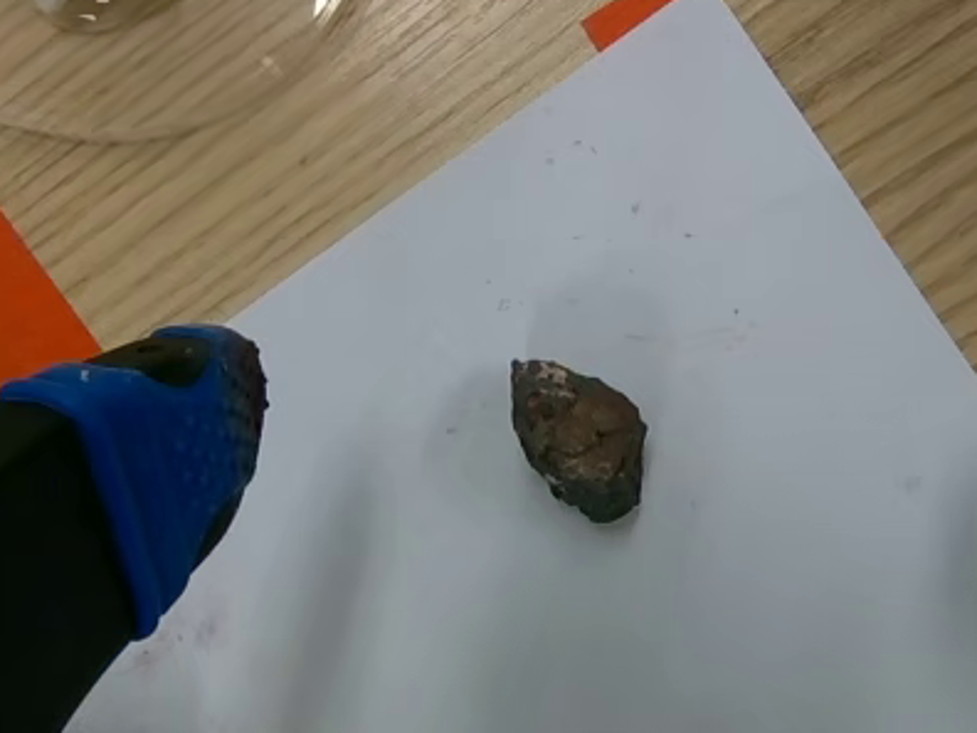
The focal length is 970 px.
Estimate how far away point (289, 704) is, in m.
0.165
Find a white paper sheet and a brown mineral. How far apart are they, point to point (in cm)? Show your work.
White paper sheet: pixel (820, 704), depth ≈ 16.5 cm
Brown mineral: pixel (583, 433), depth ≈ 14.4 cm
Offset in the image plane ≈ 6.2 cm
Depth offset = 16.5 - 14.4 = 2.1 cm
Distance = √(offset in the image plane² + depth offset²) = √(6.2² + 2.1²) = 6.5 cm
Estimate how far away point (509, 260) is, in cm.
16.0
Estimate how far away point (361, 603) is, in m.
0.164
